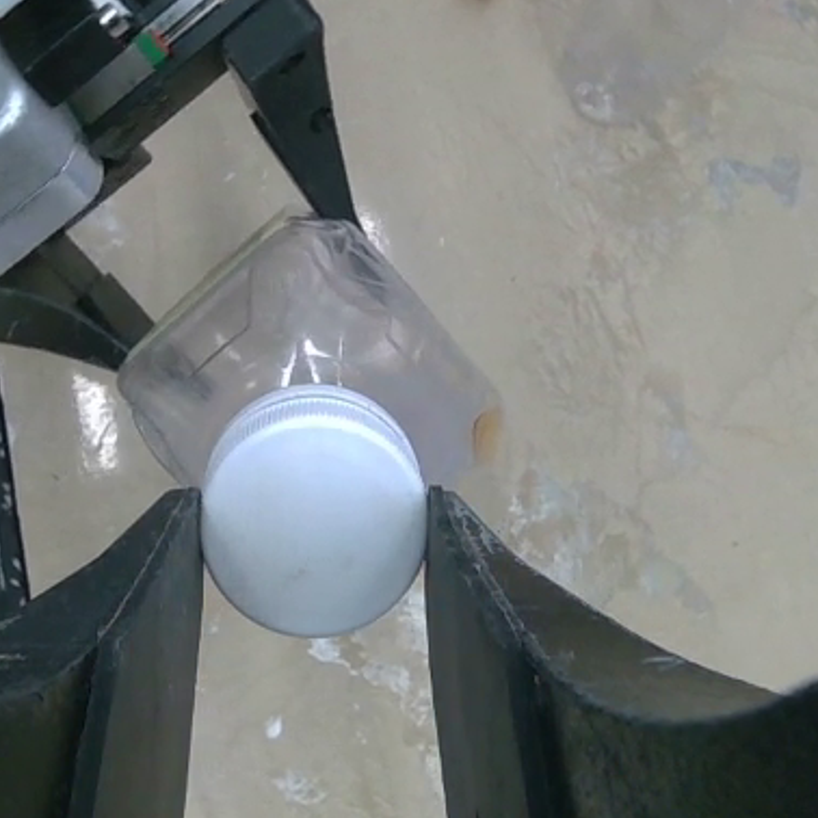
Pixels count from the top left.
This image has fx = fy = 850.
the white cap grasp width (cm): 3.5
